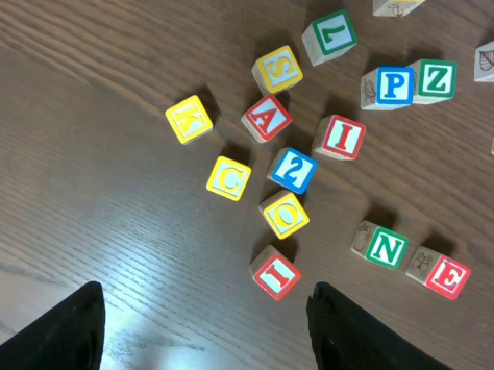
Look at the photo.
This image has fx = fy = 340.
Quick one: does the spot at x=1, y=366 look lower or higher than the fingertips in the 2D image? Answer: The spot at x=1, y=366 is lower in the 2D image.
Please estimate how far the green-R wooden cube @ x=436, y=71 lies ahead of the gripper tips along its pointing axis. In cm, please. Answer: The green-R wooden cube @ x=436, y=71 lies ahead of the gripper tips, along the gripper axis, by 21.3 cm.
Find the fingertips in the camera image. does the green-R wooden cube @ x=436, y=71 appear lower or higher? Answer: In the camera image, the green-R wooden cube @ x=436, y=71 appears higher than the fingertips.
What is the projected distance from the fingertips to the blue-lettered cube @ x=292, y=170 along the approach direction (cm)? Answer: Along where the gripper points, the separation between its tips and the blue-lettered cube @ x=292, y=170 is 18.3 cm.
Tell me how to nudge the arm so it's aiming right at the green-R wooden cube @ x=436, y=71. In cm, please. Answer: The end effector points straight at the green-R wooden cube @ x=436, y=71 after shifting 18.8 cm right and 3.4 cm up.
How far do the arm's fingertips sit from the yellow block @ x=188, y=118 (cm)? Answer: Right now, the yellow block @ x=188, y=118 is 20.0 cm from the gripper tips.
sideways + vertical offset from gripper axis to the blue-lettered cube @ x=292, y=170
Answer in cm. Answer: The alignment correction needed for the blue-lettered cube @ x=292, y=170 in the gripper's frame is 7.3 cm right and 4.1 cm down.
